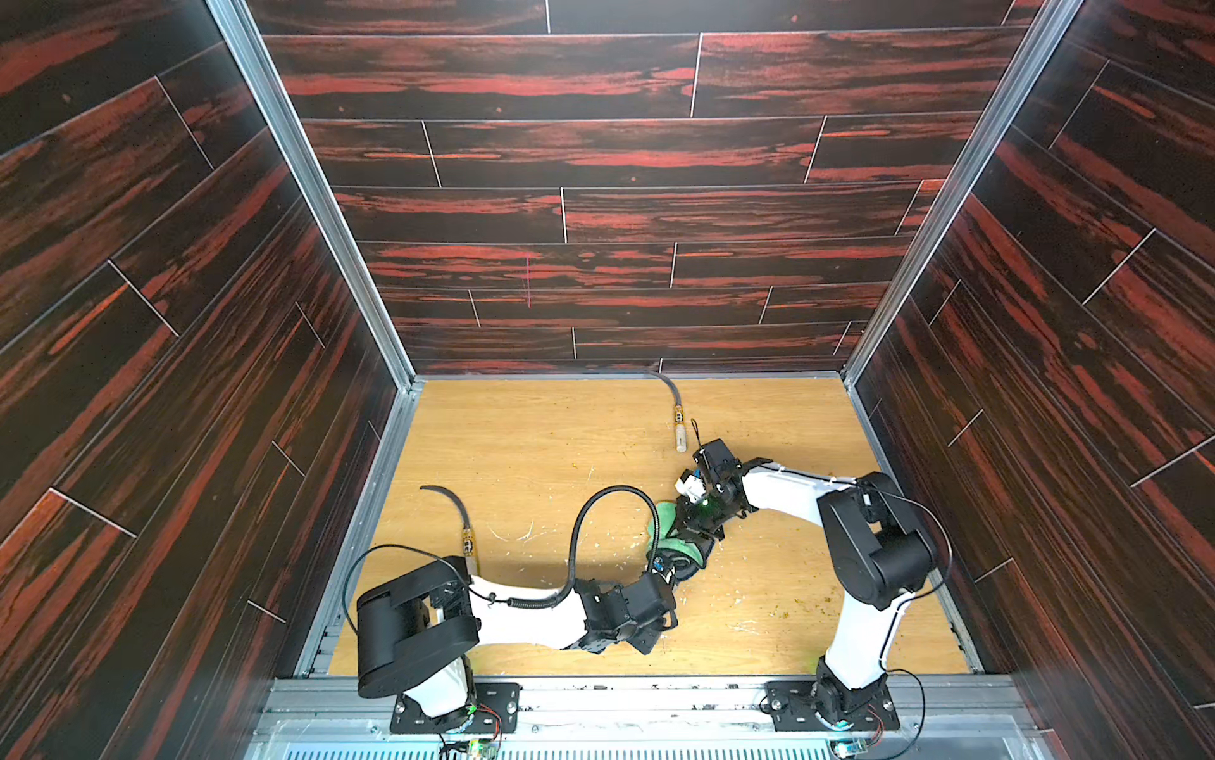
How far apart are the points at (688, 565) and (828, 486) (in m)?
0.378
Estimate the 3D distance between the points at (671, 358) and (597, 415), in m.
0.250
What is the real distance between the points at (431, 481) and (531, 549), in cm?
28.2
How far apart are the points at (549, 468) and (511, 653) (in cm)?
38.3
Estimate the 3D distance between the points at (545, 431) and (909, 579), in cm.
78.6
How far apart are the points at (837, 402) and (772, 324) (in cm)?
26.6
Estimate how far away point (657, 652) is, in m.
0.812
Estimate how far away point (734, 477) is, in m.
0.724
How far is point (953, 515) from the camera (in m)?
0.877
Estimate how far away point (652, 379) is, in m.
1.226
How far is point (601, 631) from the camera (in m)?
0.594
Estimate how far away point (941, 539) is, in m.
0.935
